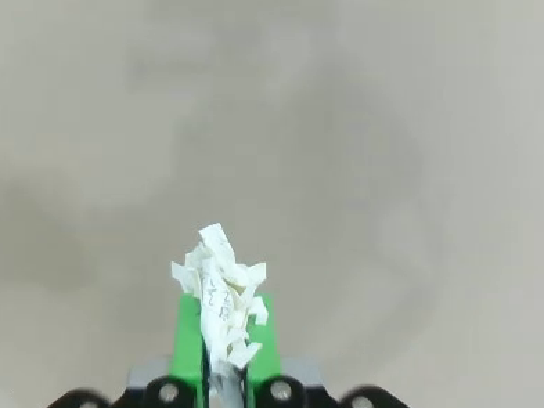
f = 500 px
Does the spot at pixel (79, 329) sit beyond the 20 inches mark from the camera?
nope

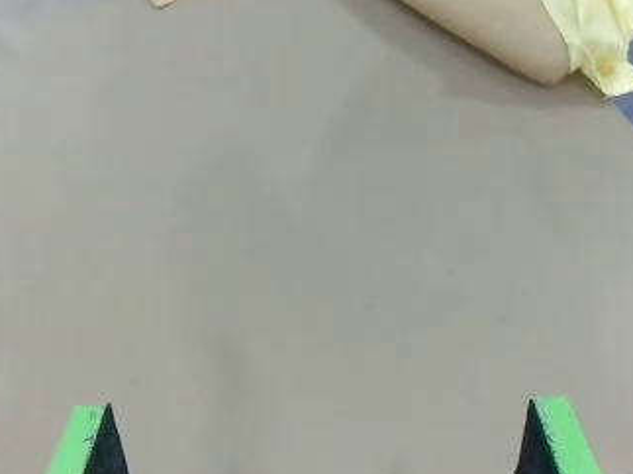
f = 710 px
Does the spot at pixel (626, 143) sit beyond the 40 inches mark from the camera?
nope

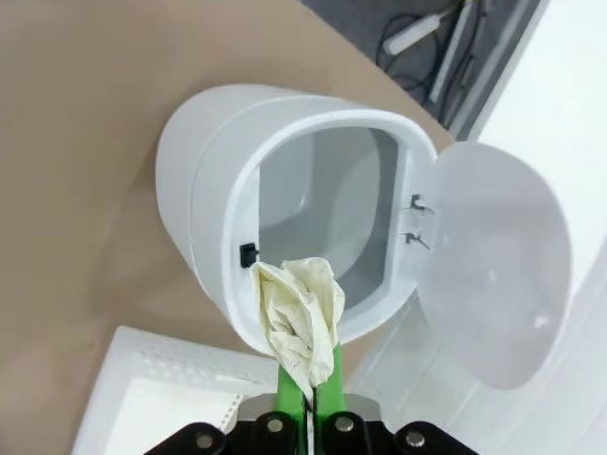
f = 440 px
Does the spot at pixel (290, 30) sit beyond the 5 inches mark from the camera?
yep

